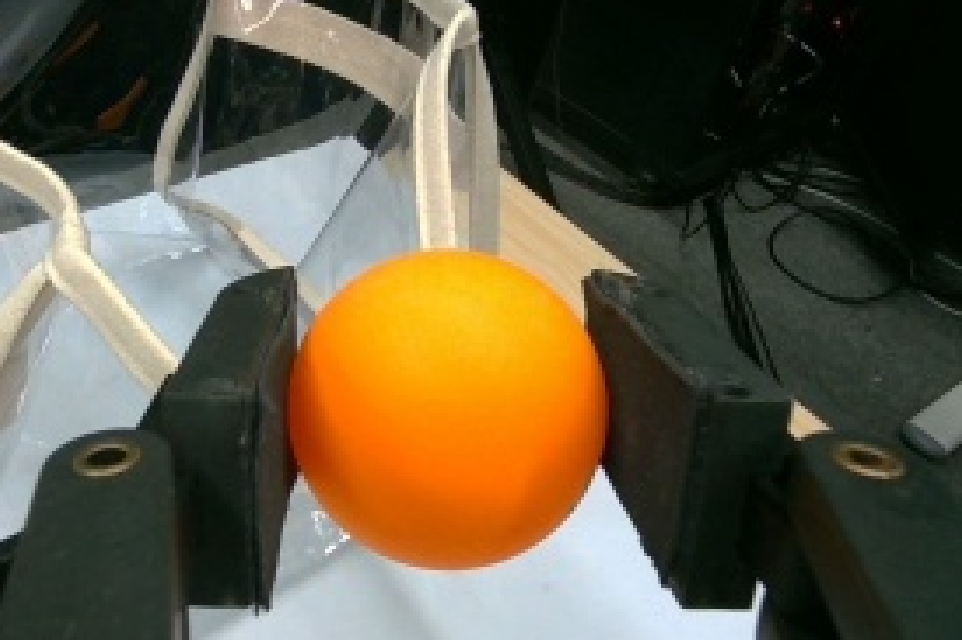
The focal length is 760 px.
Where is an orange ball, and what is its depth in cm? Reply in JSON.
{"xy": [446, 386], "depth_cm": 8.4}
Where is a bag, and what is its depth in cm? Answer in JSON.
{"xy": [19, 120], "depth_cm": 33.2}
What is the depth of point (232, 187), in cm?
48.6
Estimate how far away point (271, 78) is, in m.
0.375
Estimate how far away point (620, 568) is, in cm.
32.0
